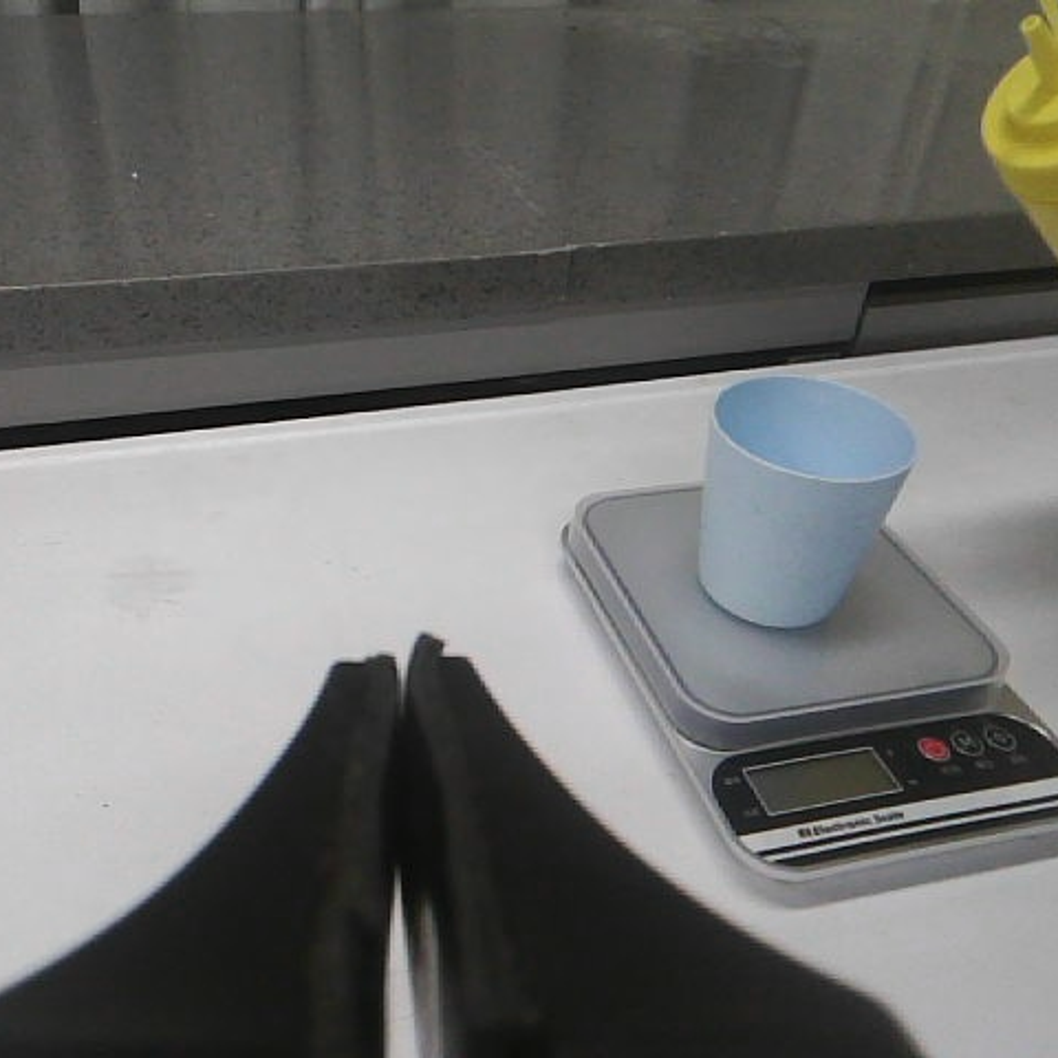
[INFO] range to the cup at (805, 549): 40.8 cm
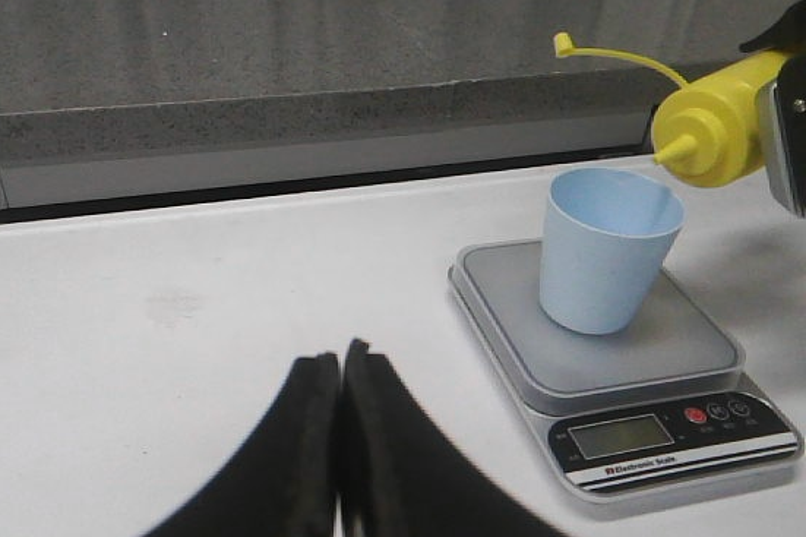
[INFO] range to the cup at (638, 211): 43.8 cm
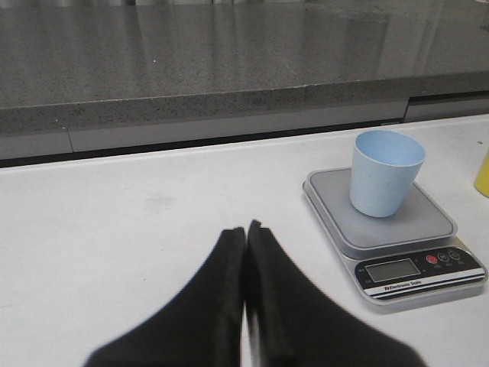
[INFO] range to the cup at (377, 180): 40.3 cm
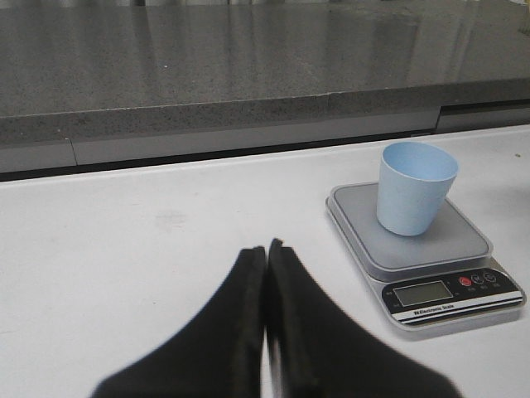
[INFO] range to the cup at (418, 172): 45.2 cm
